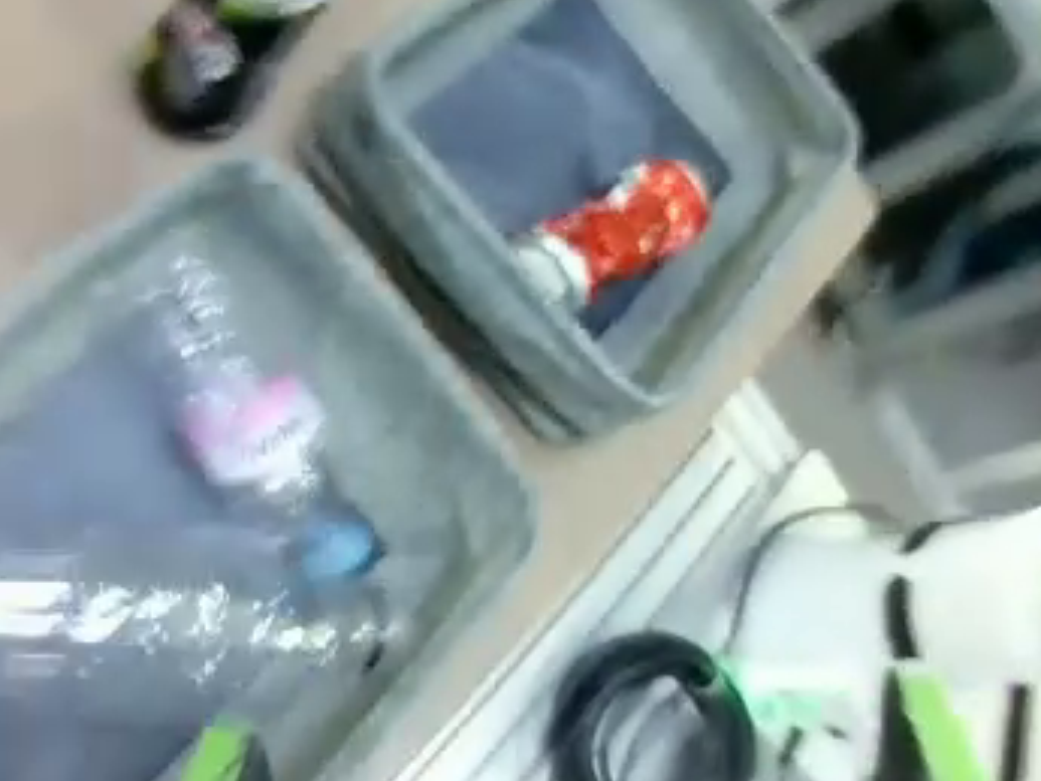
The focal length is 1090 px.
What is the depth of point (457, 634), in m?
0.45
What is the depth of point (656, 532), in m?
0.78
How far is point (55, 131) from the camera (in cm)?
49.5
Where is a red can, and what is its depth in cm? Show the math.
Position in the image: (653, 215)
Endpoints: (599, 201), (642, 273)
Size in pixels = √((642 - 599)² + (273 - 201)²) = 84 px
Real size ≈ 4.5 cm
Depth = focal length · real size / size in pixels = 1090 · 4.5 / 84 = 58.4 cm
